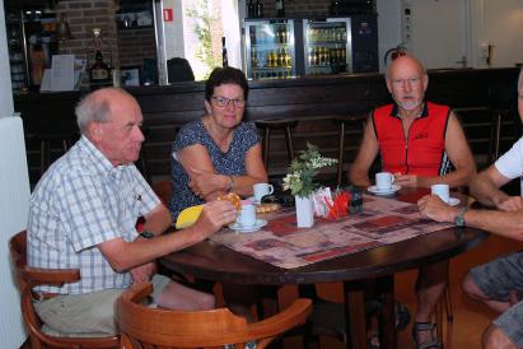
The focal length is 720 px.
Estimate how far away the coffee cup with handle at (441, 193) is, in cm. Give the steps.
Endpoints: (444, 184), (444, 202)
Physical span ≈ 6.8 cm
Apparent span = 202 - 184 = 18 px
Distance from the camera = focal length · physical span / apparent span = 720 · 6.8 / 18 = 272.0 cm
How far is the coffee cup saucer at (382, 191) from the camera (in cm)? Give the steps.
Endpoints: (367, 190), (400, 189)
Physical span ≈ 13.7 cm
Apparent span = √((400 - 367)² + (190 - 189)²) = 33 px
Distance from the camera = focal length · physical span / apparent span = 720 · 13.7 / 33 = 298.9 cm
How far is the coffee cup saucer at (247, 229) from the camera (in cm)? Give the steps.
Endpoints: (228, 228), (267, 222)
Physical span ≈ 13.5 cm
Apparent span = √((267 - 228)² + (228 - 222)²) = 39 px
Distance from the camera = focal length · physical span / apparent span = 720 · 13.5 / 39 = 249.2 cm
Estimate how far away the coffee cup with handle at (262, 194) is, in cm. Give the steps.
Endpoints: (259, 183), (259, 204)
Physical span ≈ 8.6 cm
Apparent span = 204 - 183 = 21 px
Distance from the camera = focal length · physical span / apparent span = 720 · 8.6 / 21 = 294.9 cm
